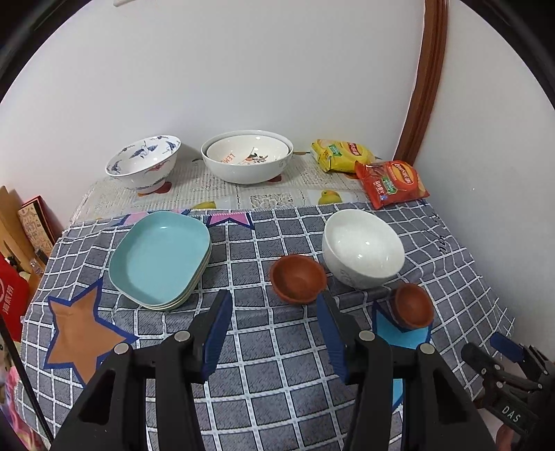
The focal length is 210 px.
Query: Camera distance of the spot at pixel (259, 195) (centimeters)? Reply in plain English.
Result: Close to 39.6 cm.
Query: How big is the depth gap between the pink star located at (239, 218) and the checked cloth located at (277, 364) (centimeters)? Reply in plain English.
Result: About 14.7 cm further away.
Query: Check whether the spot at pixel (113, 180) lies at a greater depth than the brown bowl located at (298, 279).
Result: yes
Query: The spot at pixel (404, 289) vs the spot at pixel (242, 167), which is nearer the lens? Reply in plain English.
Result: The spot at pixel (404, 289) sits closer.
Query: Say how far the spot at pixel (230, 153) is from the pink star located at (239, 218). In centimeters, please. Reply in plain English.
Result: Around 21.6 cm.
